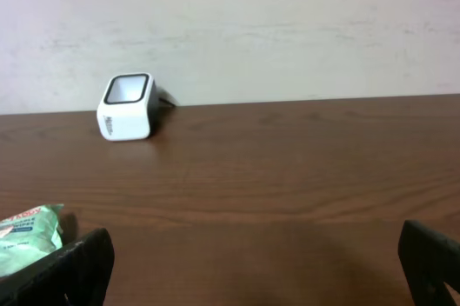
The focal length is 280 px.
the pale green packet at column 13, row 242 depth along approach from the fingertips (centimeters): 13.7
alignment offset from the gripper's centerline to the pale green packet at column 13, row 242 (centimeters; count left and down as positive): (+23.2, +12.6)
